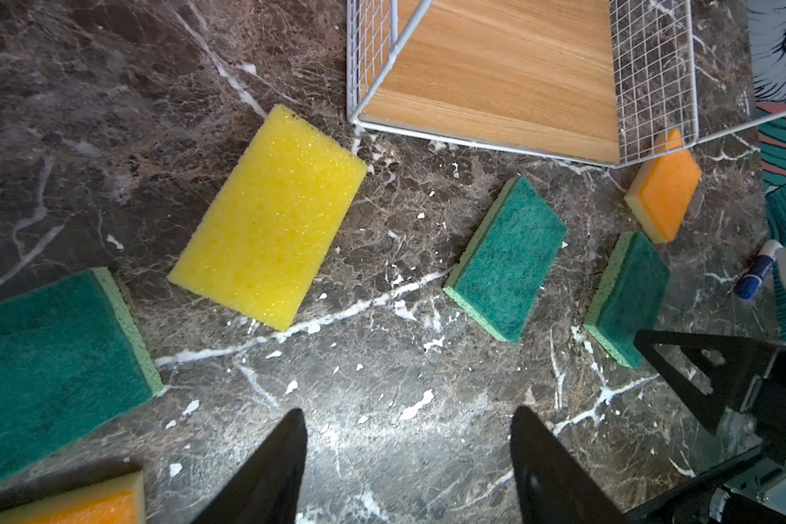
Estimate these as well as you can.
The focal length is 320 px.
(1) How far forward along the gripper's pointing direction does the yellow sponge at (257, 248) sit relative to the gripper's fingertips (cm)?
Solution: Approx. 10.7cm.
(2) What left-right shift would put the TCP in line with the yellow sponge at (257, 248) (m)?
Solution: That's 0.085m left.
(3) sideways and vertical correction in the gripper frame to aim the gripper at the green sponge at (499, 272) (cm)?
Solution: Move the gripper 7.9cm right and 5.1cm down.
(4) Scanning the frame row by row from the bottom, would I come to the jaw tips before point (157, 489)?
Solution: No.
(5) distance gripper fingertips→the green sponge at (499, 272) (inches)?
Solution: Around 7.3in, I'd say.
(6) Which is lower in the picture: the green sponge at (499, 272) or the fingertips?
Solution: The fingertips are lower in the picture.
